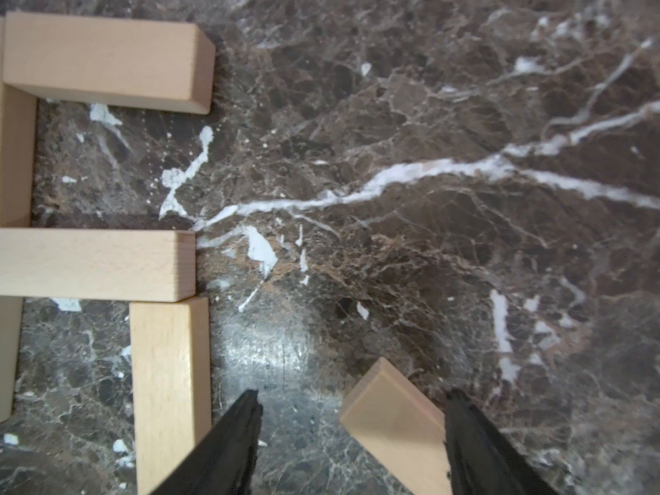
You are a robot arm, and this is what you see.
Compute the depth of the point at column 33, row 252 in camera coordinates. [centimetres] ~13.6 centimeters.
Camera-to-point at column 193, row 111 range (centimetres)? ~13.3 centimeters.
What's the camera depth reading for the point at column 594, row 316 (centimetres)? ~11.1 centimeters.
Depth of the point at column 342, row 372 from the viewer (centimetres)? ~13.1 centimeters.
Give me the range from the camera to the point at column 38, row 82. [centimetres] ~13.1 centimeters.
